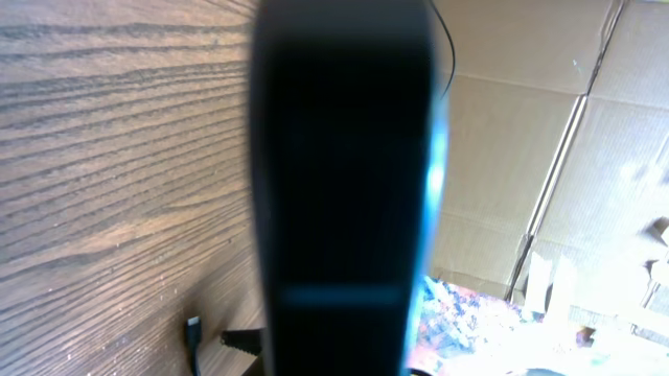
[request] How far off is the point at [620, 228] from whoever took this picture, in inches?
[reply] approximately 34.1 in
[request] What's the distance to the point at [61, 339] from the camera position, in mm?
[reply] approximately 164 mm
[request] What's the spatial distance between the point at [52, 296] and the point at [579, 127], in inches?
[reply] approximately 40.5 in
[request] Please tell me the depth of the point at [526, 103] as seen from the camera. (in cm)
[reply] approximately 86.6 cm
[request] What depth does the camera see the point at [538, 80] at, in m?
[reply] approximately 0.846 m
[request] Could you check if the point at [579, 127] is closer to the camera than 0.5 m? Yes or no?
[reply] no
